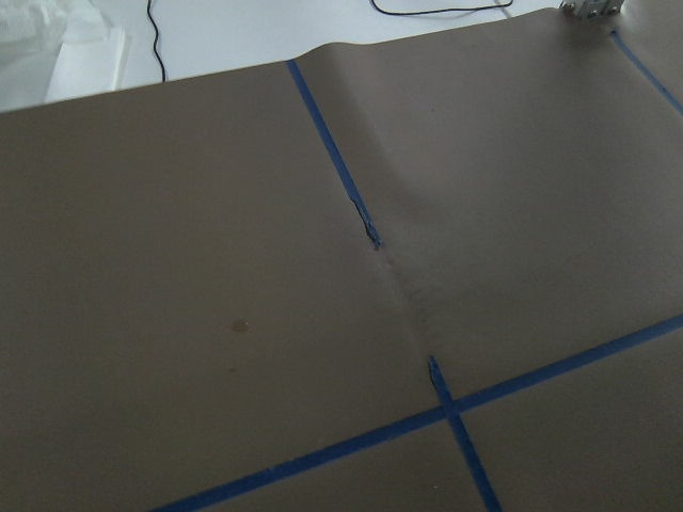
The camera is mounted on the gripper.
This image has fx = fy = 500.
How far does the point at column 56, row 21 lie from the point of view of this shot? 25.8 in.
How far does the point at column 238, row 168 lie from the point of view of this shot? 18.0 in.
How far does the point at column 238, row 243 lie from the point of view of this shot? 16.5 in.
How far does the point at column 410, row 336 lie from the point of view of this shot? 15.4 in.
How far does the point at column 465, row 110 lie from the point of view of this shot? 20.5 in.
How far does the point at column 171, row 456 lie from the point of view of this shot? 13.2 in.
